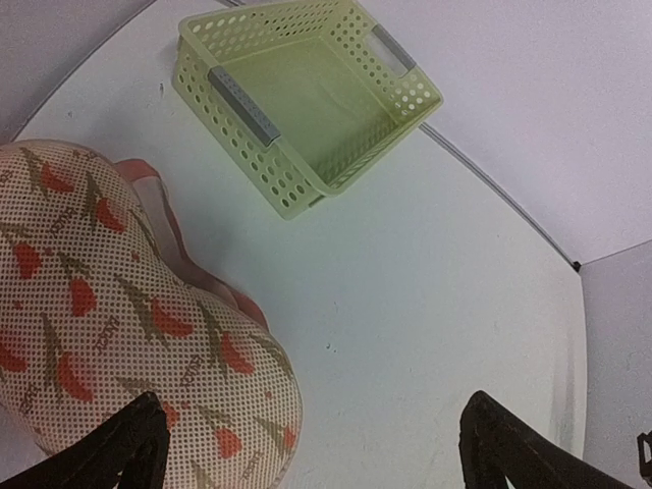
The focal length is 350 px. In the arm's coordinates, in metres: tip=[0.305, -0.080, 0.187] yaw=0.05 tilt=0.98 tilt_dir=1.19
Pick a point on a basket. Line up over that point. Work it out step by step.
Basket: pixel (307, 91)
Where the gripper would land: (209, 397)
Gap right in the image: about 0.094 m
Gap up in the image: about 0.343 m
Image right, in the arm's axes = (cos(yaw), sin(yaw)) = (cos(0.05), sin(0.05)) = (0.999, 0.050)
Image up, in the arm's axes = (-sin(yaw), cos(yaw)) = (-0.050, 0.999)
Move = gap right * image right + gap up * image up = 0.094 * (0.999, 0.050) + 0.343 * (-0.050, 0.999) = (0.077, 0.347) m
Goal = tip + move = (0.305, -0.080) + (0.077, 0.347) = (0.382, 0.267) m
Distance to move = sqrt(0.077^2 + 0.347^2) = 0.355 m
Lined up already (within 0.02 m)? 0.355 >= 0.02, so no
